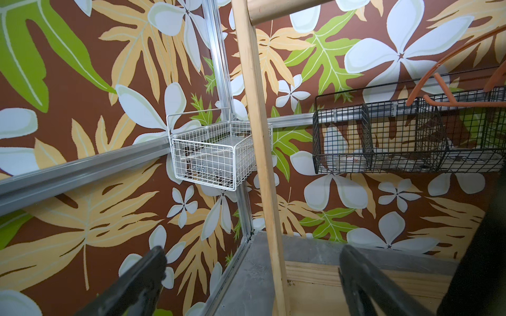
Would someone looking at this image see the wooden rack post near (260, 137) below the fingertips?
no
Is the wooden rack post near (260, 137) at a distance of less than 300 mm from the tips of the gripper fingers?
yes
